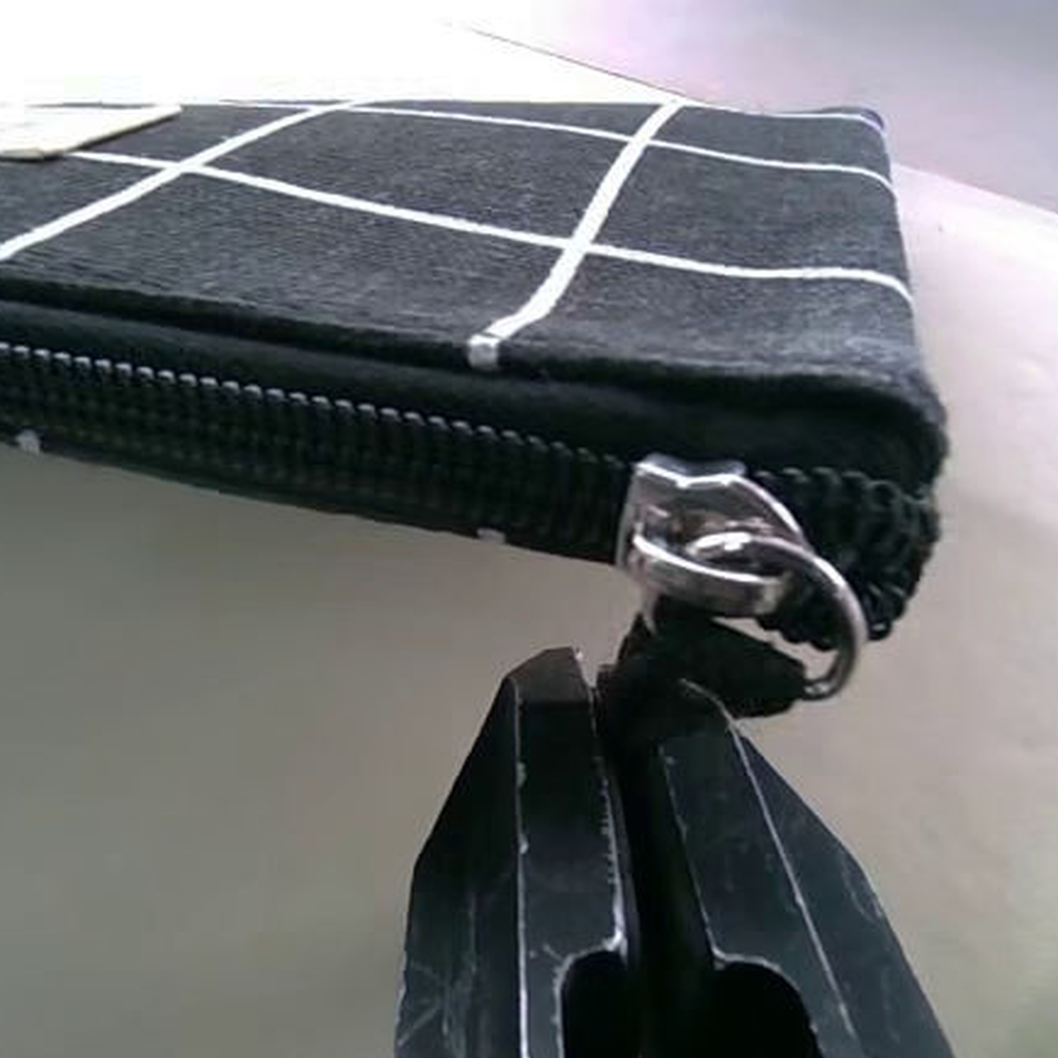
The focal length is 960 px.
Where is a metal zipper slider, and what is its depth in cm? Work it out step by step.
Location: (706, 538)
Edge pixels: (623, 510), (867, 626)
Apparent size = √((867 − 623)² + (626 − 510)²) = 270 px
True size ≈ 2.1 cm
Depth = focal length × true size / apparent size = 960 × 2.1 / 270 = 7.5 cm
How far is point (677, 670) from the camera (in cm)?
7.9
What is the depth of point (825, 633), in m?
0.07
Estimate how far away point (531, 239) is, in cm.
11.0
